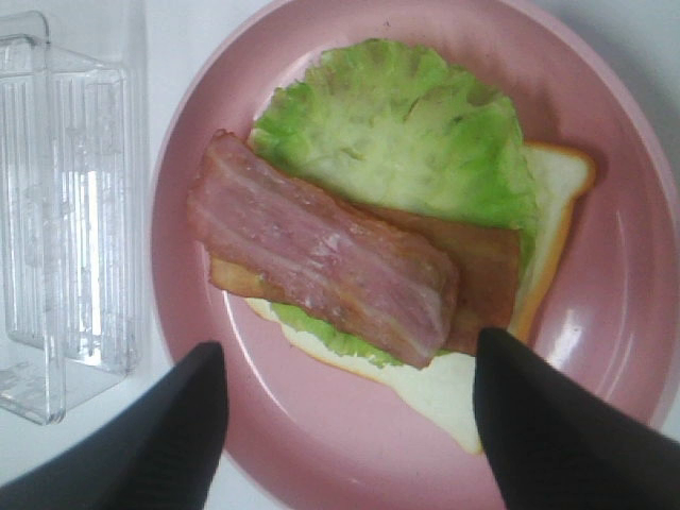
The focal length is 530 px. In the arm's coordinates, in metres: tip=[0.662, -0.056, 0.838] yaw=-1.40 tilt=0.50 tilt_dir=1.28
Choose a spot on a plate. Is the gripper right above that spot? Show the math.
Plate: pixel (324, 436)
Spot straight below the gripper: (417, 307)
Gap right in the image ≈ -0.049 m
Gap up in the image ≈ -0.072 m
Image right, in the arm's axes = (cos(yaw), sin(yaw)) = (cos(-1.40), sin(-1.40)) = (0.170, -0.985)
Image up, in the arm's axes = (-sin(yaw), cos(yaw)) = (0.985, 0.170)
Move = gap right × image right + gap up × image up = -0.049 × (0.170, -0.985) + (-0.072) × (0.985, 0.170) = (-0.079, 0.036) m
Goal = tip + move = (0.662, -0.056) + (-0.079, 0.036) = (0.583, -0.020) m
Length of the move = √((-0.079)² + 0.036²) = 0.087 m
Lined up (within 0.02 m)? 0.087 ≥ 0.02, so no
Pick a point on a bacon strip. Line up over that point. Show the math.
Bacon strip: pixel (369, 276)
Spot straight below the gripper: (417, 307)
Gap right in the image ≈ -0.018 m
Gap up in the image ≈ 0.008 m
Image right, in the arm's axes = (cos(yaw), sin(yaw)) = (cos(-1.40), sin(-1.40)) = (0.170, -0.985)
Image up, in the arm's axes = (-sin(yaw), cos(yaw)) = (0.985, 0.170)
Move = gap right × image right + gap up × image up = -0.018 × (0.170, -0.985) + 0.008 × (0.985, 0.170) = (0.005, 0.019) m
Goal = tip + move = (0.662, -0.056) + (0.005, 0.019) = (0.667, -0.037) m
Length of the move = √(0.005² + 0.019²) = 0.01965 m
Lined up before moving (within 0.02 m)? 0.01965 < 0.02, so yes
